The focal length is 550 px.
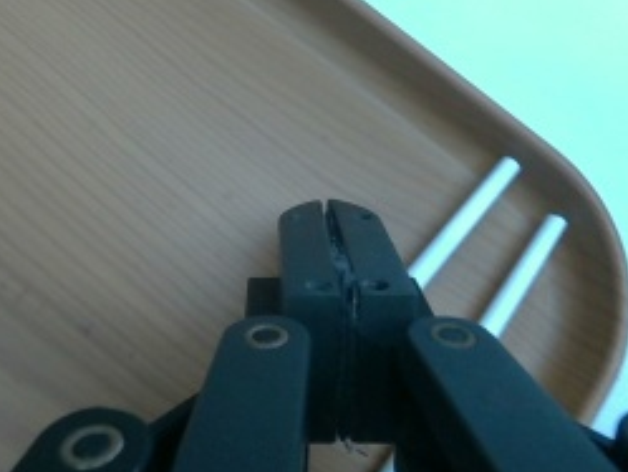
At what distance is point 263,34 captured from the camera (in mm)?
120

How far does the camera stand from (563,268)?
0.119 metres

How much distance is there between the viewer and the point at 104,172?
10.8cm

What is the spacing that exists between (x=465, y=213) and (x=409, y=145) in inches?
0.74

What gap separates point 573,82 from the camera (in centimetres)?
13.5

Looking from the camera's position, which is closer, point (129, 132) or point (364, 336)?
point (364, 336)

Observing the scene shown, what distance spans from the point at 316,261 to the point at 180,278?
3.8cm

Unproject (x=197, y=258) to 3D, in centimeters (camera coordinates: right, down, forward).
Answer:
(-2.3, 0.5, 10.9)

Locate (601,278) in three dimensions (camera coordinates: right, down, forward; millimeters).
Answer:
(59, 9, 117)

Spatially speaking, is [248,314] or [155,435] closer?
[155,435]

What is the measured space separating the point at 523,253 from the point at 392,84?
0.151 feet

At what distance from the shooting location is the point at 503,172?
121 mm

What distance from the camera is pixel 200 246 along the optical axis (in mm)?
109

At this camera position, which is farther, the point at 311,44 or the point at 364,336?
the point at 311,44

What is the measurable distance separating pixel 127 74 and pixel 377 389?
8.2cm

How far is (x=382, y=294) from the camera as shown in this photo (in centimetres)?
7.5

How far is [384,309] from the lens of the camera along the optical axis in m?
0.075

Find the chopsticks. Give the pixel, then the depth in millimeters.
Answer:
(475, 218), 119 millimeters
